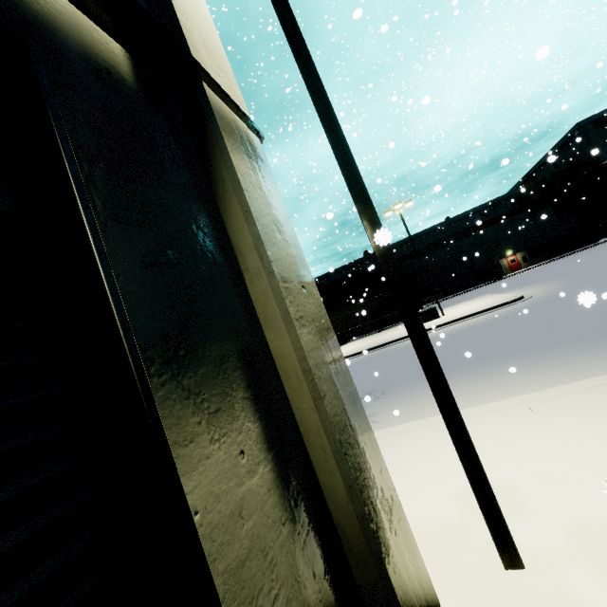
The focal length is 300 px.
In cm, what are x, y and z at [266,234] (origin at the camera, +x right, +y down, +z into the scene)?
(-27, -50, 222)

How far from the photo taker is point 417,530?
3.83 m

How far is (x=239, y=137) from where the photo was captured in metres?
2.52

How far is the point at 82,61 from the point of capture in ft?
4.82

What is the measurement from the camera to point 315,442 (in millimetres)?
1991

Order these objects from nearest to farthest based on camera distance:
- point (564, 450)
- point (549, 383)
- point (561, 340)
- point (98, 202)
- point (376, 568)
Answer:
point (98, 202) < point (376, 568) < point (564, 450) < point (549, 383) < point (561, 340)

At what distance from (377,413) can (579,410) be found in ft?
16.7

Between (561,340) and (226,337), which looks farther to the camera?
(561,340)

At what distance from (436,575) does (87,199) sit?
439cm

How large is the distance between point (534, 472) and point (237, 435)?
180 inches

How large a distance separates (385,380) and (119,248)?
1271 centimetres

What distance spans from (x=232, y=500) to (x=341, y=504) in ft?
3.20

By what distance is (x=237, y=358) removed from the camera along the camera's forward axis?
66.8 inches

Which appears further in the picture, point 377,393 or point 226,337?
point 377,393

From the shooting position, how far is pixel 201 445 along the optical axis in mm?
1242

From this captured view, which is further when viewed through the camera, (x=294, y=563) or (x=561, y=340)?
(x=561, y=340)

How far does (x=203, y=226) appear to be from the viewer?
1896 mm

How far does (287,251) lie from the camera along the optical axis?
254cm

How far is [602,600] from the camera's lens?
2.42 m

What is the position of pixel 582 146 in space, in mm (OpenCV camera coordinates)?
(39085, -21964, 42469)

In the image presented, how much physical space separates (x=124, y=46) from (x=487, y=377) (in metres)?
10.1

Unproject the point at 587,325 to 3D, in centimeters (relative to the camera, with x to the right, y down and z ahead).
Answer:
(932, 73, 995)

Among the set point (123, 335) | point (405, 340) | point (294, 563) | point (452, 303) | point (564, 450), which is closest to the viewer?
point (123, 335)
